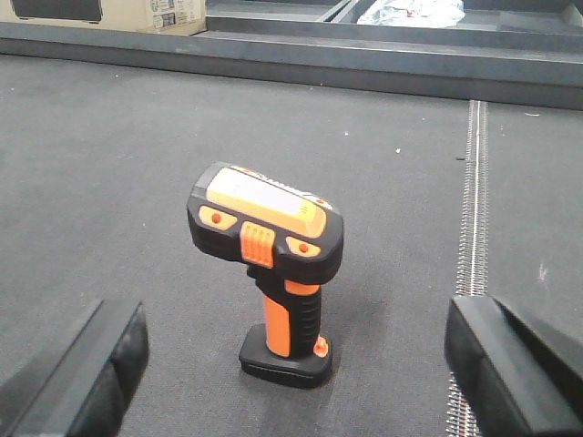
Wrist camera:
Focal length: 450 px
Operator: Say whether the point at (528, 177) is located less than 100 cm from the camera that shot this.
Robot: yes
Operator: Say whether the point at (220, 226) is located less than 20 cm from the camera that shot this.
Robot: no
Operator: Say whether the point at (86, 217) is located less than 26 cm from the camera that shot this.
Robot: no
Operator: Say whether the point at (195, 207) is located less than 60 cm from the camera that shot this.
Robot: yes
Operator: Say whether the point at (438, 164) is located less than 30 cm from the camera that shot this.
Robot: no
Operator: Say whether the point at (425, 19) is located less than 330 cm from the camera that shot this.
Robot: yes
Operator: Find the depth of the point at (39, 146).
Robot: 74.5 cm
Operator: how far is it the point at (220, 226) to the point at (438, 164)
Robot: 45.5 cm
